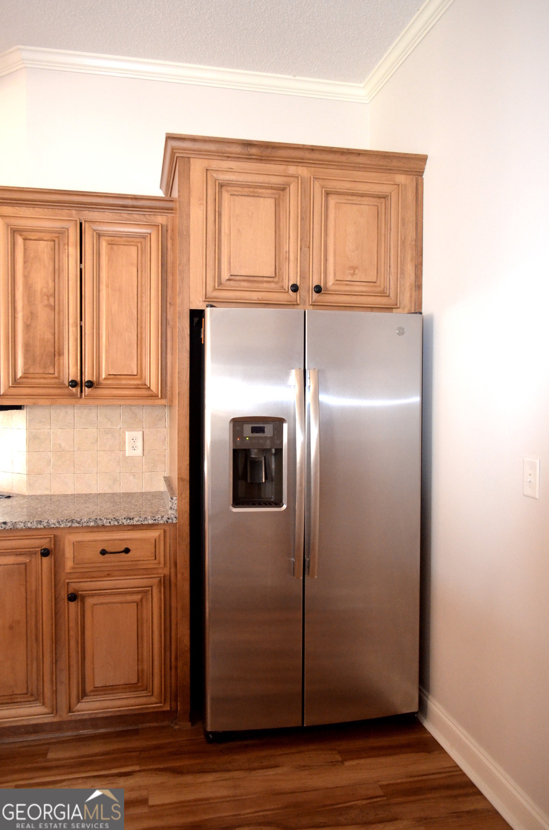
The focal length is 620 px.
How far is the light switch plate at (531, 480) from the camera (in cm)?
196.0
